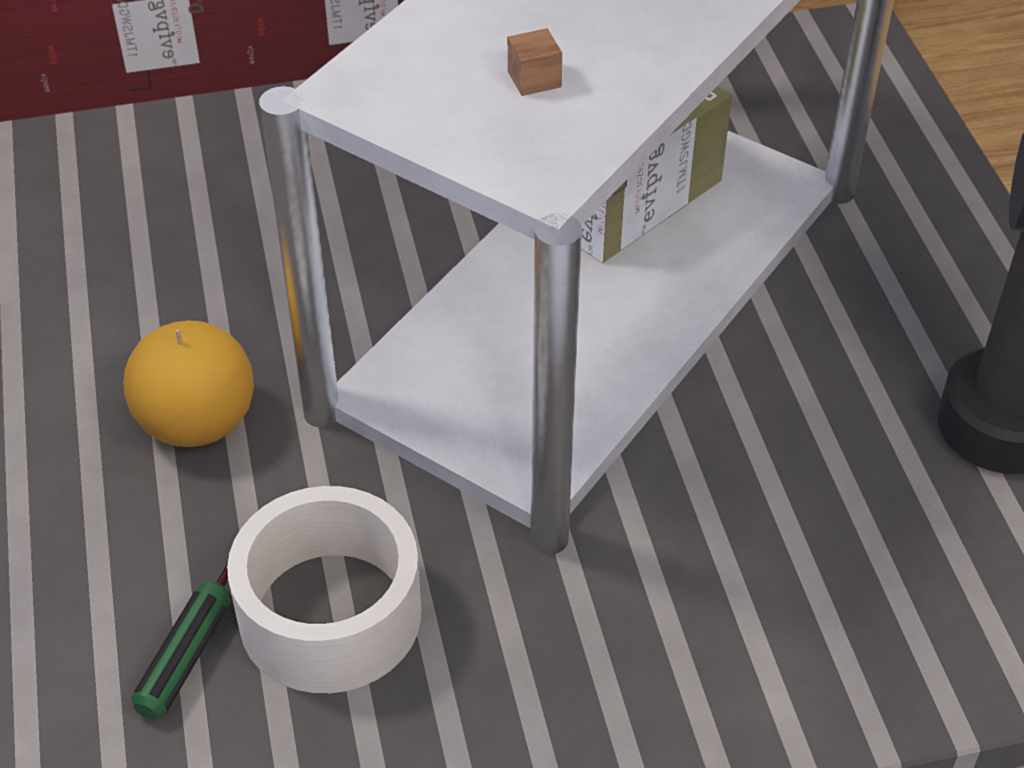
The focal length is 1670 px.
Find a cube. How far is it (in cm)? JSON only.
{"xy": [534, 62], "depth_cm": 78.3}
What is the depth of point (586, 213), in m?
0.752
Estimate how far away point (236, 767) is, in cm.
81.1
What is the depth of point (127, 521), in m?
0.911
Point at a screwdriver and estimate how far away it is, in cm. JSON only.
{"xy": [181, 648], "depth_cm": 83.4}
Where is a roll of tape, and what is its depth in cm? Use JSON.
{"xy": [311, 537], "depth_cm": 88.1}
